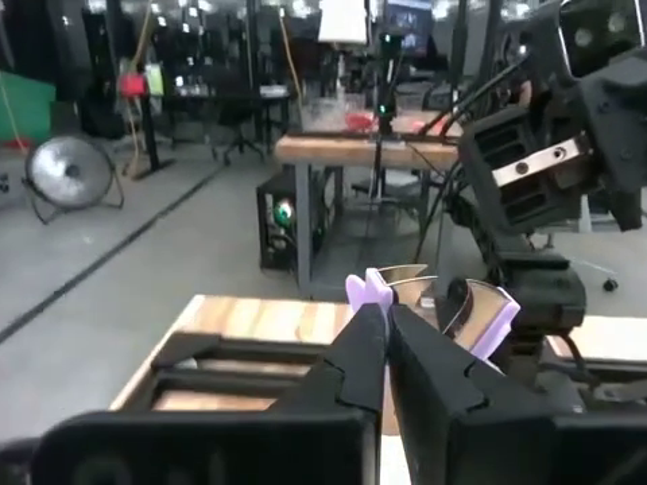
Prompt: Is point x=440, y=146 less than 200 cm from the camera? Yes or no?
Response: yes

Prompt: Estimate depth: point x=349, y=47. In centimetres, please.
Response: 232.4 cm from the camera.

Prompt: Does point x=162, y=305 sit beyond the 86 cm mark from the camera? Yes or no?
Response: yes

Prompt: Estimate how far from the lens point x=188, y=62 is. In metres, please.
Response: Point x=188, y=62 sits about 3.927 m away.

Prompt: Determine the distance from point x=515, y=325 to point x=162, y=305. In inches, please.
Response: About 80.1 in.

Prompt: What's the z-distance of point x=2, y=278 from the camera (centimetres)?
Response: 242.1 cm from the camera.

